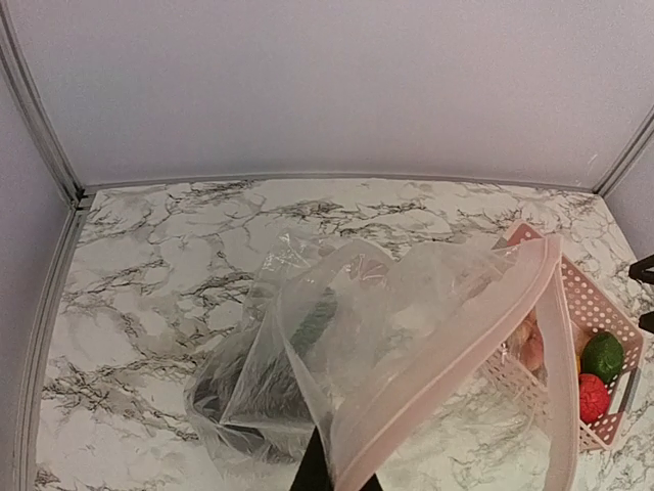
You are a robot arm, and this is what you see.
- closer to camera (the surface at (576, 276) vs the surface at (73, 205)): The surface at (576, 276)
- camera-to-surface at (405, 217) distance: 54.6 centimeters
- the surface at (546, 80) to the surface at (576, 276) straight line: 33.2 centimeters
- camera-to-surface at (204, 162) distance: 54.8 centimeters
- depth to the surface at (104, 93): 40.6 centimeters
